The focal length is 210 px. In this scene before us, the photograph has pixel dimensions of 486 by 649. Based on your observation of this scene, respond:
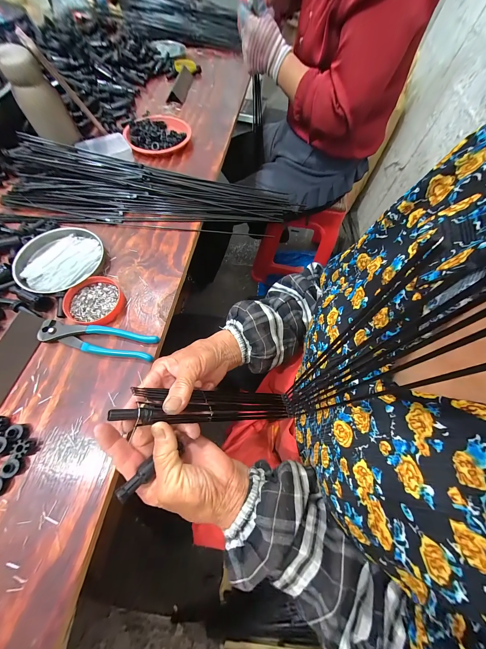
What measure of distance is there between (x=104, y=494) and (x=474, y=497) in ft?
1.052

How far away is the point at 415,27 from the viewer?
40.4cm

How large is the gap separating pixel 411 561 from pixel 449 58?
1675 mm

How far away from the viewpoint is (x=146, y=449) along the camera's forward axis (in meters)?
0.220

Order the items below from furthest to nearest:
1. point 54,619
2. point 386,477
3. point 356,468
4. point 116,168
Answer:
point 116,168 → point 54,619 → point 356,468 → point 386,477

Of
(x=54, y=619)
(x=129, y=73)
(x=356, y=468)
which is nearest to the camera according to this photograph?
(x=356, y=468)

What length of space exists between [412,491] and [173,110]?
902mm

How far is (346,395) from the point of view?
0.594 ft

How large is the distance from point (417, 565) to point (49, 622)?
12.67 inches

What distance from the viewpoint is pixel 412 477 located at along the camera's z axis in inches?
5.14

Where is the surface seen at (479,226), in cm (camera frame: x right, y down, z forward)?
(15.1, -6.3, 13.9)

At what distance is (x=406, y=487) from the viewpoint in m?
0.132

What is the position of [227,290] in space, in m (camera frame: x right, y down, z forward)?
(-0.098, -0.209, 1.319)

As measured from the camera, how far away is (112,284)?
0.346 meters

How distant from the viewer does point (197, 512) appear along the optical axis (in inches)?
7.41

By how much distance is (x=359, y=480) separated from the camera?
161 mm

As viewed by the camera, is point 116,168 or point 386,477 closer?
point 386,477

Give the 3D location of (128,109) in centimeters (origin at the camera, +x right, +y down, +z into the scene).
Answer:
(-31.3, -58.2, 58.3)

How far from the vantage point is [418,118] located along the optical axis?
1.053 meters

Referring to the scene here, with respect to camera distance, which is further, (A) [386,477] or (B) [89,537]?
(B) [89,537]

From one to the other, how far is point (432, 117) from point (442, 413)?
57.69 inches

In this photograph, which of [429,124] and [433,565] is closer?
[433,565]

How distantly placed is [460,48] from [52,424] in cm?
175.8
